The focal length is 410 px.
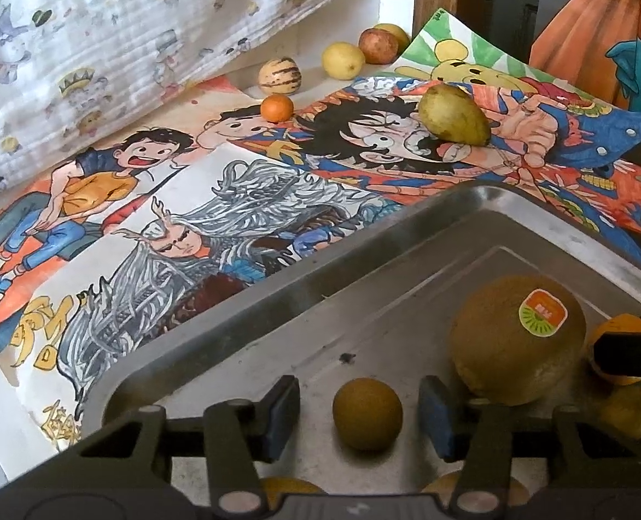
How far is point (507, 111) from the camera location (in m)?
0.398

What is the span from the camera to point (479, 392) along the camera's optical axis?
0.150 m

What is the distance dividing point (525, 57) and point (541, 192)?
0.628 m

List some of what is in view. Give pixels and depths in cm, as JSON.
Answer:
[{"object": "steel tray", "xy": [257, 290], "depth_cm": 19.9}, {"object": "crinkled printed cloth", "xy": [82, 17], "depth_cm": 26.3}, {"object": "glossy sticker", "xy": [543, 318], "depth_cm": 13.8}, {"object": "stickered kiwi", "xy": [517, 339], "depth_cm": 13.8}, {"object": "small brown fruit", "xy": [368, 414], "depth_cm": 14.4}]

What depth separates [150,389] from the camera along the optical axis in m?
0.166

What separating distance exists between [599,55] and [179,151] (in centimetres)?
80.0

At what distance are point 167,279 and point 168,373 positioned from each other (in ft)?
0.235

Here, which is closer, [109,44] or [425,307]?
[425,307]

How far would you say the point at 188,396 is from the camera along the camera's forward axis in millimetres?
170

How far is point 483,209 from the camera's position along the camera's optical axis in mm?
270

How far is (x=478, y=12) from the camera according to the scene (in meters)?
0.660

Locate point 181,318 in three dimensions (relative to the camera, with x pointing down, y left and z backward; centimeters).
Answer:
(2.9, 7.2, -19.9)

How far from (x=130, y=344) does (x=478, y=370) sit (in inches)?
6.44

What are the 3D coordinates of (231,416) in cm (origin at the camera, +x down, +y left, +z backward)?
(3.9, 2.3, -9.5)

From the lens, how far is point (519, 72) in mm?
560

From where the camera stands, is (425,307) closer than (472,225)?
Yes

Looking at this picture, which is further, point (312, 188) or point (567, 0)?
point (567, 0)

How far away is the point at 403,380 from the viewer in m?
0.176
